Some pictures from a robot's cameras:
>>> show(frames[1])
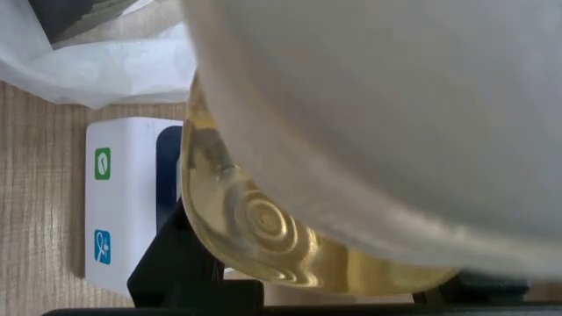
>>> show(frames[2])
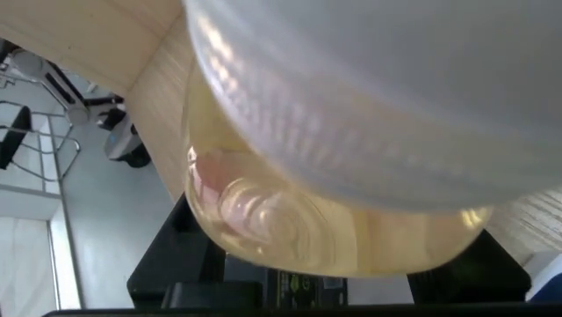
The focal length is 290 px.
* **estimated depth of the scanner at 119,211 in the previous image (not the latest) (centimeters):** 14.7
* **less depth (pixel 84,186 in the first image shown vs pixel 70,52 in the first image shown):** pixel 70,52 in the first image shown
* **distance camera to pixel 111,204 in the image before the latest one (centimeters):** 15.1
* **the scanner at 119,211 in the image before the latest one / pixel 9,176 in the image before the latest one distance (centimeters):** 5.8
